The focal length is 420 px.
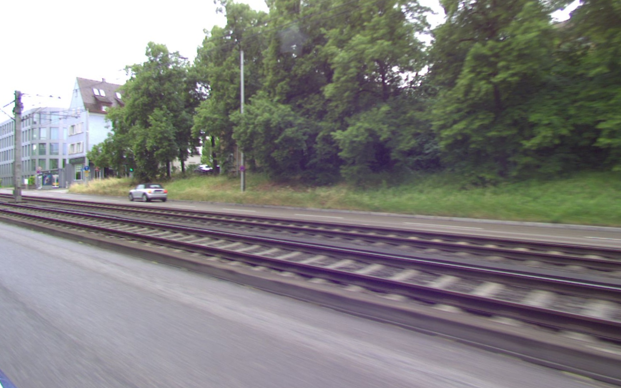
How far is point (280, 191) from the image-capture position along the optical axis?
2960 cm

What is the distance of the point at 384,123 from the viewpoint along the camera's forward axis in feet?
74.9

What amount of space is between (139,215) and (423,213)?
12716 mm

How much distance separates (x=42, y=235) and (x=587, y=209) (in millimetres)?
18024

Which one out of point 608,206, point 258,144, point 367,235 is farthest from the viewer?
point 258,144

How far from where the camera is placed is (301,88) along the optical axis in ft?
94.1

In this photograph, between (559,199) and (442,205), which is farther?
(442,205)

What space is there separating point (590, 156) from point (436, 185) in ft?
37.4

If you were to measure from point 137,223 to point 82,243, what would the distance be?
538cm

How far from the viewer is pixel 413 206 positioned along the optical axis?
19.7 m

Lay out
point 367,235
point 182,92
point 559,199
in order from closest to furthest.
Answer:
point 367,235, point 559,199, point 182,92

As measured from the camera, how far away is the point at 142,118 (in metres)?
43.4

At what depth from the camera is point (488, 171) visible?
2001 cm

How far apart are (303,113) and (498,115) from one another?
12.8m

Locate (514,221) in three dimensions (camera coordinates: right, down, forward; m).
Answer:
(8.11, 1.07, 16.33)

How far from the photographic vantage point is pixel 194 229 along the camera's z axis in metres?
13.0

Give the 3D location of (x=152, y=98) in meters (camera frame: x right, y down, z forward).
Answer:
(-17.62, -10.32, 46.41)

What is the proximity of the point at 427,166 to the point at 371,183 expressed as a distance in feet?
27.2

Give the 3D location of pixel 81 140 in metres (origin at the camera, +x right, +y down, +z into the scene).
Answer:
(-36.25, -8.29, 66.71)

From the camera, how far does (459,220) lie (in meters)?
17.5

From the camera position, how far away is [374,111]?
75.4 ft

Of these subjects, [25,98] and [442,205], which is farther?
[25,98]
